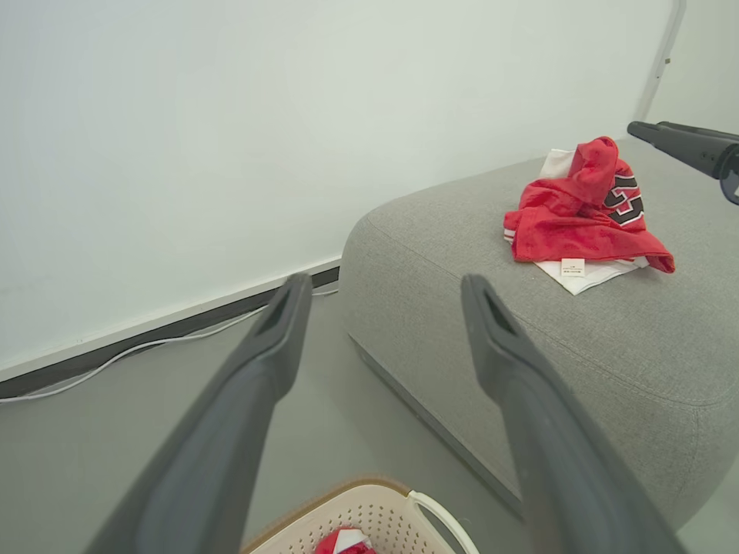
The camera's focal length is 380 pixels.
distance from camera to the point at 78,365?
Around 68.4 centimeters.
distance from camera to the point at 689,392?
Around 33.1 centimeters.
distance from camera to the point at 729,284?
Around 42.1 centimeters.
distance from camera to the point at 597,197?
Around 41.0 centimeters.
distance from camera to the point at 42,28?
Around 43.8 centimeters.
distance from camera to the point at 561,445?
Around 6.7 centimeters.
